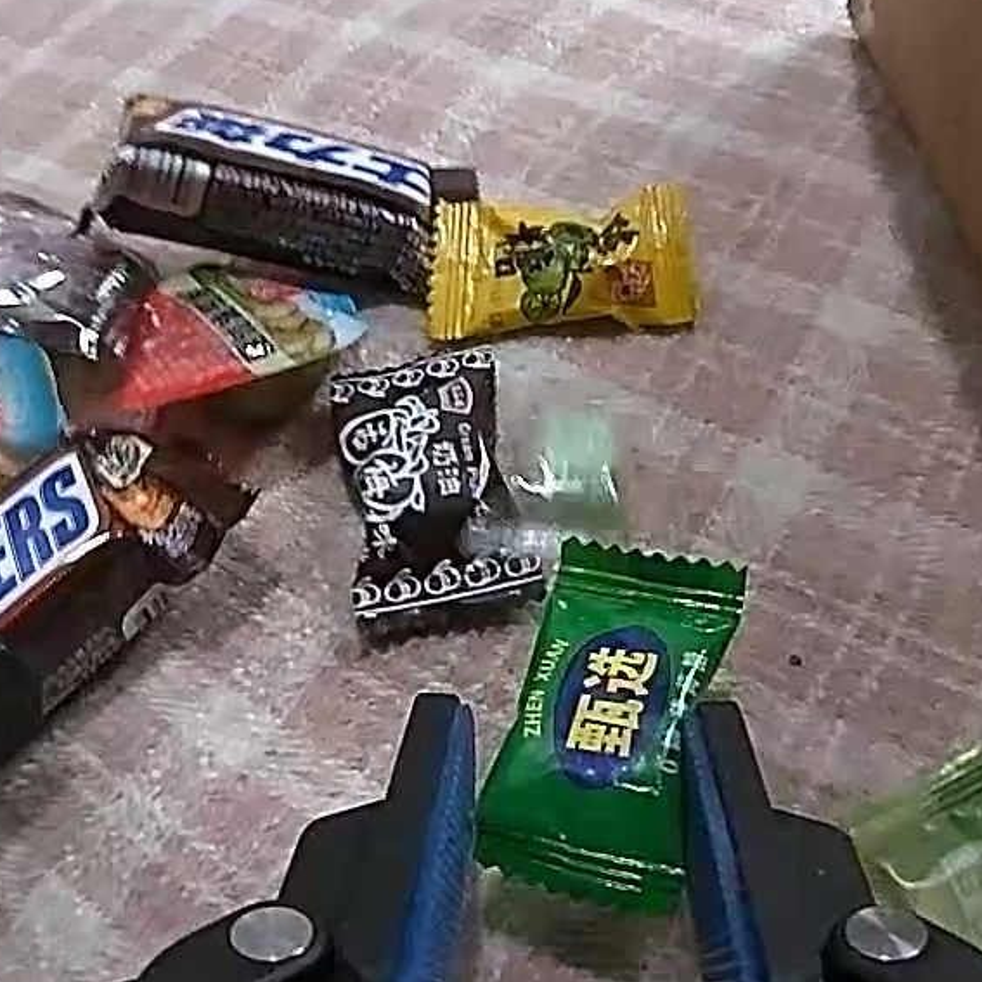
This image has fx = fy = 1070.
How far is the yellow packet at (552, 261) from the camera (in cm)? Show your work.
Actual span ~ 4.6 cm
Endpoints: (431, 269), (689, 254)
Span in pixels = sqrt((689 - 431)**2 + (269 - 254)**2) = 258 px
Distance = focal length * actual span / span in pixels = 1070 * 4.6 / 258 = 19.1 cm
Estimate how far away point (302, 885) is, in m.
0.089
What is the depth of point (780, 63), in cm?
23.5
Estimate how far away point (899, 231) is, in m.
0.199
